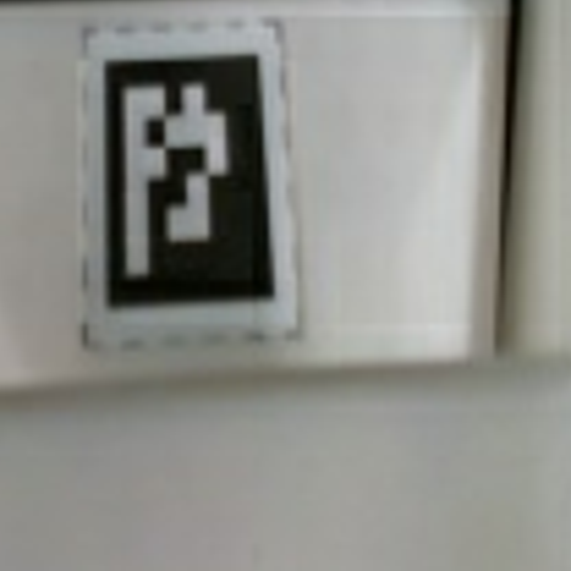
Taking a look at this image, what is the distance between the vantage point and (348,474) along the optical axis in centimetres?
8.2

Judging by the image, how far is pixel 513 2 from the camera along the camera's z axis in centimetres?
12.8

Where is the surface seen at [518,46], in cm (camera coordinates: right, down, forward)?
(3.3, -1.9, 12.9)

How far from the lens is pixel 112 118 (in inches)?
4.14

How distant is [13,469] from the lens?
0.252 ft

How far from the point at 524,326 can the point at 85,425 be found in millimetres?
70

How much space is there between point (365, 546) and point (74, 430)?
28 mm

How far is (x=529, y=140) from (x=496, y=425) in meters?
0.05

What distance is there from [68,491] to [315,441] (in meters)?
0.02

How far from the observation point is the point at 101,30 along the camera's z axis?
0.11 m

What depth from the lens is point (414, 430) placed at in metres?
0.08

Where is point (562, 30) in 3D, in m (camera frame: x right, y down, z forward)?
(0.035, -0.018, 0.117)

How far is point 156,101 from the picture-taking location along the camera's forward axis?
10.6 cm

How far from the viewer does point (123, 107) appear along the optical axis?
106 mm

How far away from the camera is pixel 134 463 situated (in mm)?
78

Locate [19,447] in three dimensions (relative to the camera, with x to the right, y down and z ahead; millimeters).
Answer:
(-24, 8, 77)
